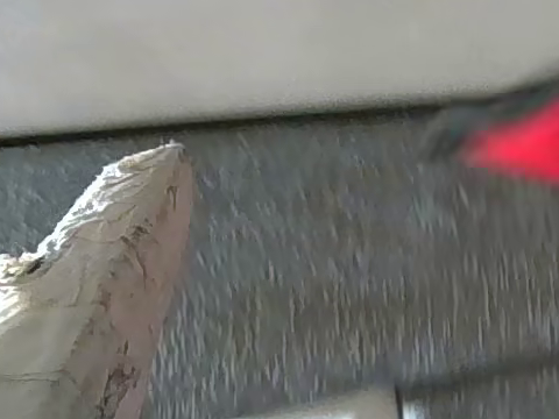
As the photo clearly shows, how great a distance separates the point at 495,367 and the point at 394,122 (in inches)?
9.69

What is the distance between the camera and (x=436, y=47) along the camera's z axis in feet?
1.80

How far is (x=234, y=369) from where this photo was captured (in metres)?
0.67

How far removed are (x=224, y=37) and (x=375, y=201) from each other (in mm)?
242

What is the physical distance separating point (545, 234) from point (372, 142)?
0.19m

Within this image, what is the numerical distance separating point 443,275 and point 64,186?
342mm

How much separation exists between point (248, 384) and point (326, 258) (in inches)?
5.08

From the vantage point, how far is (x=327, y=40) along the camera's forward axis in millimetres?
520

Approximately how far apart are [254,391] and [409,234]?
19.6 centimetres

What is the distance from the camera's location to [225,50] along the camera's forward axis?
531mm

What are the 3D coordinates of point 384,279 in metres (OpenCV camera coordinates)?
(0.096, 0.065, 0.676)

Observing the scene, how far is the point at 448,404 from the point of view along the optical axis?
693 millimetres

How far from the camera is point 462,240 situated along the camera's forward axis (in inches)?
26.76

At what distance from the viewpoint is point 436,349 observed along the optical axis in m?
0.67

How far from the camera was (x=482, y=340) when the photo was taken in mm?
669

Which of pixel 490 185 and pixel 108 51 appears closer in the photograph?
pixel 108 51

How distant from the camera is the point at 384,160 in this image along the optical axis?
0.69 metres

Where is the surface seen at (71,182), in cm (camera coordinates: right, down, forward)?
(-17.5, -2.3, 68.7)

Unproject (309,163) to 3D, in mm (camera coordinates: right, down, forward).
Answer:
(29, -41, 691)
